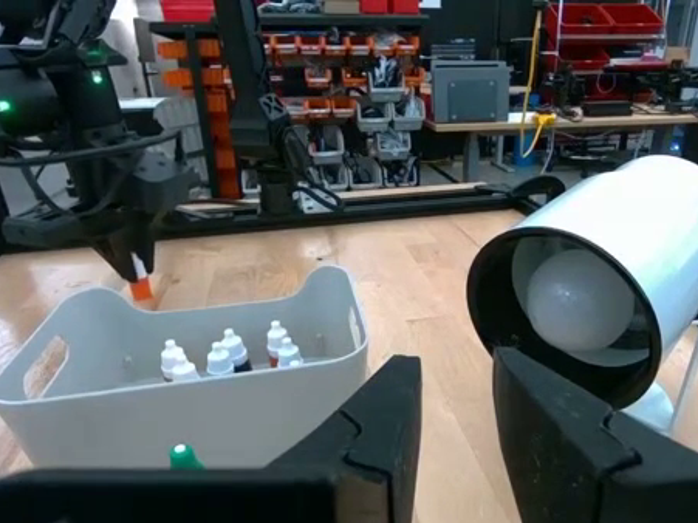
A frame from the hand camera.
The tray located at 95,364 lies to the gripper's left.
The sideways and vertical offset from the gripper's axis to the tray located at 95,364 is 9.3 inches left and 5.0 inches down.
